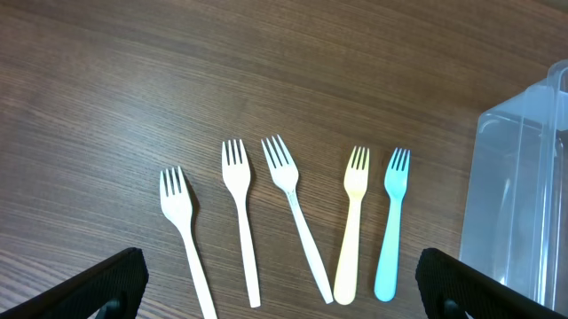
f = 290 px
Query: The spot at (85,144) is how far from the camera in centimeters? Answer in a sentence.
Result: The spot at (85,144) appears at a camera distance of 28.9 centimeters.
Query: In this picture, how far from the camera is the spot at (164,90) in centimeters? Answer in a sentence.
Result: The camera is separated from the spot at (164,90) by 31.0 centimeters.
Query: Determine whether the spot at (138,275) is positioned farther from the camera than the spot at (85,190).
Result: no
Query: The spot at (448,82) — depth in centimeters? Tell me briefly.
Result: The camera depth at the spot at (448,82) is 35.4 centimeters.
Query: Looking at this photo, what's the depth of the spot at (197,128) in centimeters? Answer in a sentence.
Result: Relative to the camera, the spot at (197,128) sits at a depth of 30.6 centimeters.
